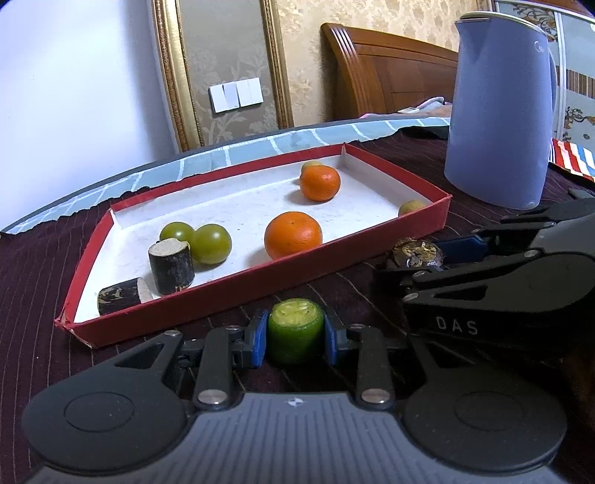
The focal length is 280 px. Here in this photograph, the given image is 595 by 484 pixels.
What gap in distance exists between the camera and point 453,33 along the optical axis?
131.9 centimetres

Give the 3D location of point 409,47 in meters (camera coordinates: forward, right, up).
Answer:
(1.070, 0.589, 1.029)

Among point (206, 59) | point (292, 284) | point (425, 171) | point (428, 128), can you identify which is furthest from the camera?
point (206, 59)

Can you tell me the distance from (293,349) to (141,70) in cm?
92.7

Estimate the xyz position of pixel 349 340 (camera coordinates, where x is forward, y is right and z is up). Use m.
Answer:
(0.104, 0.021, -0.036)

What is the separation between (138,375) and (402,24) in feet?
5.593

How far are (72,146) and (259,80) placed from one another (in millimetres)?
654

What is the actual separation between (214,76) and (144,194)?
63.2 cm

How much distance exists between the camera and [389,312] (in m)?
0.168

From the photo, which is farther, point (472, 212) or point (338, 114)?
point (338, 114)

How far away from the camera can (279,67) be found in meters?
0.803

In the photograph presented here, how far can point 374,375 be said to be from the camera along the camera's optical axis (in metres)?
0.070

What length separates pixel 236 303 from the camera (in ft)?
0.596

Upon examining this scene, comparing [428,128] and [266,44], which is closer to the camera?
[428,128]

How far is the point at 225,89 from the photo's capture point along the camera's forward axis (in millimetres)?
749

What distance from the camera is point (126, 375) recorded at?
2.42 inches

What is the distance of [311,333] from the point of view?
0.131m

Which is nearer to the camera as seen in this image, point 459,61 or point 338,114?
point 459,61

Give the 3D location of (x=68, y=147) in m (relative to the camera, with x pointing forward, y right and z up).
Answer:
(0.618, -0.714, 0.317)

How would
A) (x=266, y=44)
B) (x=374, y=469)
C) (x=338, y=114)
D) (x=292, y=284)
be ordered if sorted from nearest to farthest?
(x=374, y=469) → (x=292, y=284) → (x=266, y=44) → (x=338, y=114)

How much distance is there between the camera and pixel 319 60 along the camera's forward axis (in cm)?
92.9

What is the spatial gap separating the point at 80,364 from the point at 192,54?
84.1cm

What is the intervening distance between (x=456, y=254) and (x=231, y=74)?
2.795 feet
